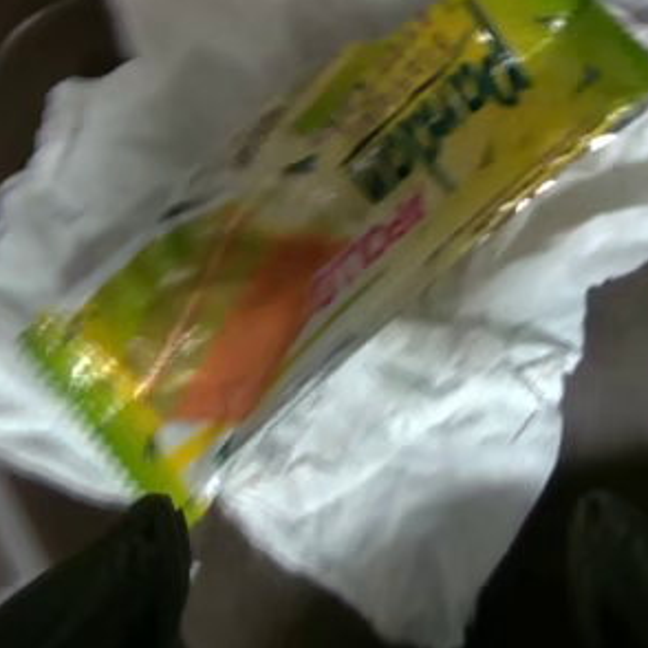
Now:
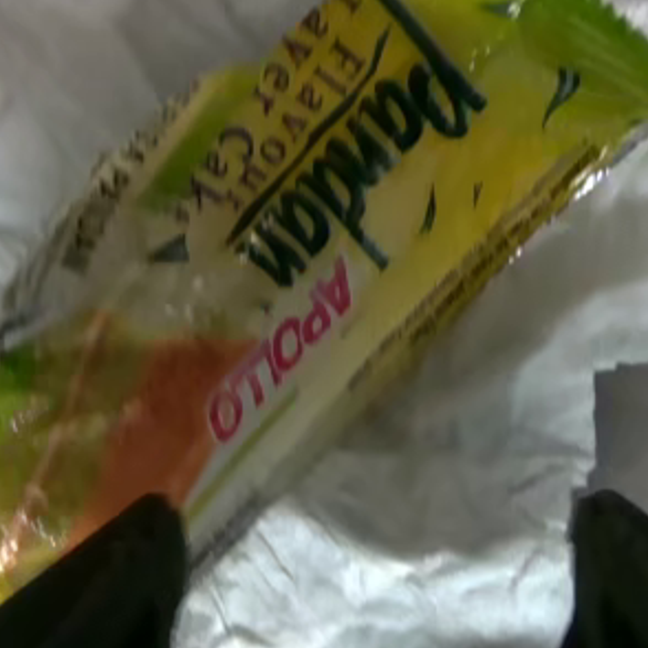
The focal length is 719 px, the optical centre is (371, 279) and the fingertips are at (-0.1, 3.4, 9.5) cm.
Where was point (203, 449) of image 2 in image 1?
[304, 314]
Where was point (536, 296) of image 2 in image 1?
[553, 217]
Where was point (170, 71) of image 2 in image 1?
[311, 43]
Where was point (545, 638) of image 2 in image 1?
[532, 484]
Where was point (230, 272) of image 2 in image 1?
[339, 187]
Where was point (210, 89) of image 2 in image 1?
[348, 56]
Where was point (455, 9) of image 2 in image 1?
[518, 19]
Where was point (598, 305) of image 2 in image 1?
[597, 223]
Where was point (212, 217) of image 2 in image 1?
[336, 144]
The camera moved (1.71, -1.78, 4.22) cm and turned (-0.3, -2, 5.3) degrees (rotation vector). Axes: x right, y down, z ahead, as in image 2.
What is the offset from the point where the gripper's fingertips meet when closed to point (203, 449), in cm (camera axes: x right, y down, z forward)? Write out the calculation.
Same point in image 1: (304, 314)
Lens distortion: small
With the camera's turn undone = (304, 314) rotated by (0.3, 2, -5.3) degrees = (333, 315)
Shift in y = 315 − 449 = -134 px
Pixels from centre = 315 − 279 = 36 px
Depth = (focal length × move down − pixels from centre × move ahead) / shift = (719 × (-1.78) − 36 × 4.22) / (-134) = (-1279.82 − 151.92) / (-134) = -1431.74 / (-134) = 10.7 cm
Right of the camera = (x − centre x) × depth / focal length = (203 − 371) × 10.7 / 719 = -2.5 cm
Down from the camera = (y − centre y) × depth / focal length = (449 − 279) × 10.7 / 719 = 2.5 cm
From the fingertips = (right, down, depth) − fingertips = (-2.5, 2.5, 10.7) − (-0.1, 3.4, 9.5) = (-2.4, -0.9, 1.2) cm
If I closed now, would that point be between the fingertips? maybe
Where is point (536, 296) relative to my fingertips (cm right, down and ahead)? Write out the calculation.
Same point in image 1: (553, 217)
Lens distortion: small
With the camera's turn undone = (553, 217) rotated by (0.3, 2, -5.3) degrees = (573, 195)
Shift in y = 195 − 296 = -101 px
Pixels from centre = 195 − 279 = -84 px
Depth = (focal length × move down − pixels from centre × move ahead) / shift = (719 × (-1.78) − (-84) × 4.22) / (-101) = (-1279.82 − (-354.48)) / (-101) = -925.34 / (-101) = 9.2 cm
Right of the camera = (x − centre x) × depth / focal length = (536 − 371) × 9.2 / 719 = 2.1 cm
Down from the camera = (y − centre y) × depth / focal length = (296 − 279) × 9.2 / 719 = 0.2 cm
From the fingertips = (right, down, depth) − fingertips = (2.1, 0.2, 9.2) − (-0.1, 3.4, 9.5) = (2.2, -3.2, -0.3) cm
If I closed now, would that point be between the fingertips? no
